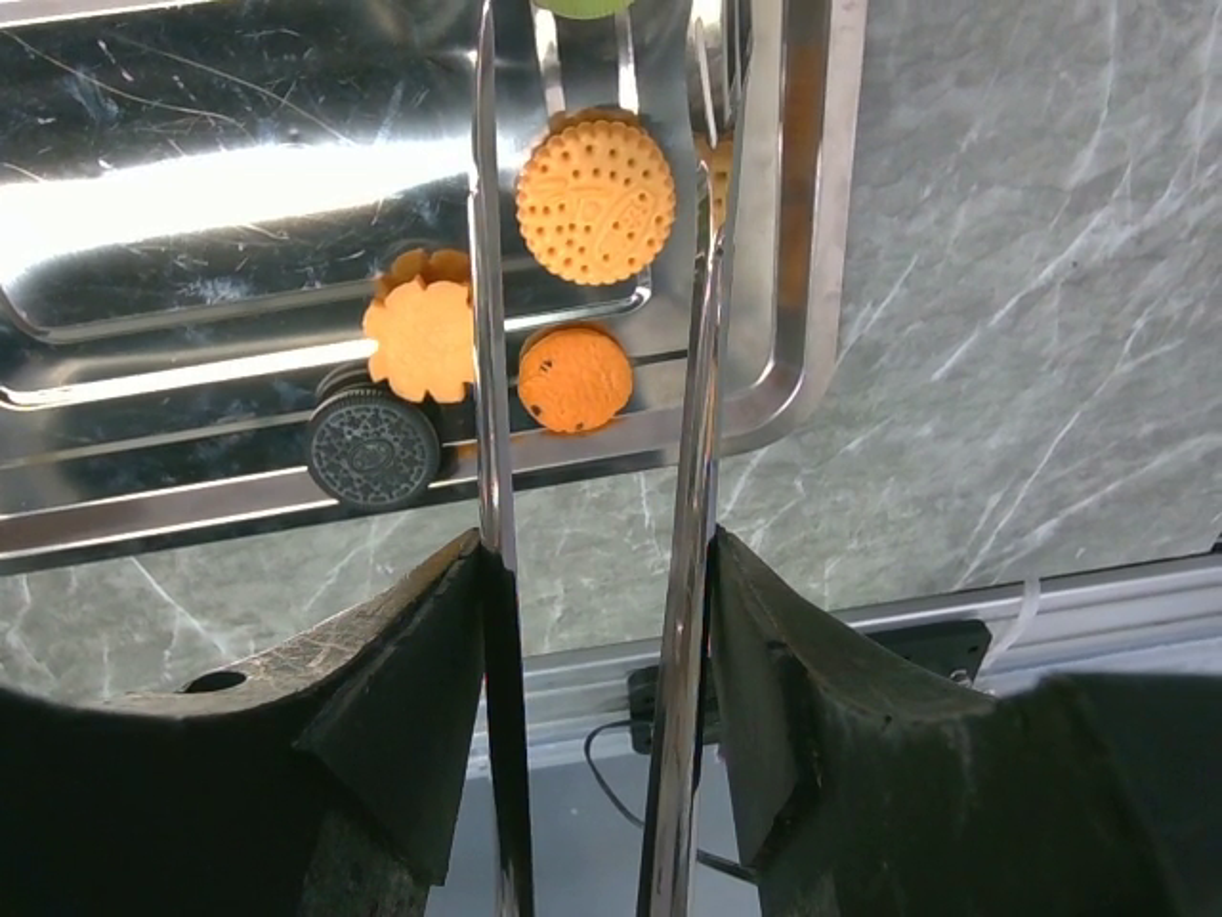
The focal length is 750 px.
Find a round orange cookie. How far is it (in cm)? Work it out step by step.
Location: (596, 197)
Opposite edges: (595, 109), (595, 285)
Apparent span = 285 - 109 = 176 px
Physical span ≈ 5.1 cm
Depth = focal length · physical span / apparent span = 750 · 5.1 / 176 = 21.7 cm
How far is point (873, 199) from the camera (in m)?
0.250
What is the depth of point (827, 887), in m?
0.067
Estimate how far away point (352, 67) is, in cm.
20.3
